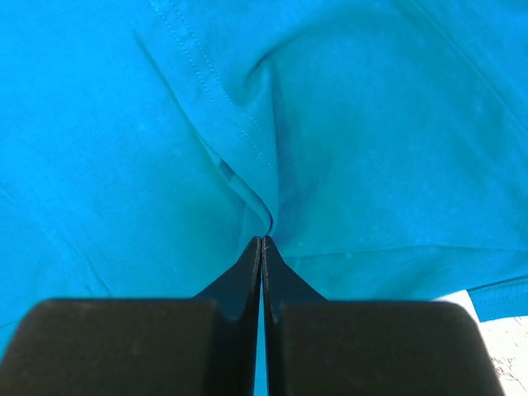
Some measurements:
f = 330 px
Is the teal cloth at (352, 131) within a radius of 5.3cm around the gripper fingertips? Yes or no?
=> No
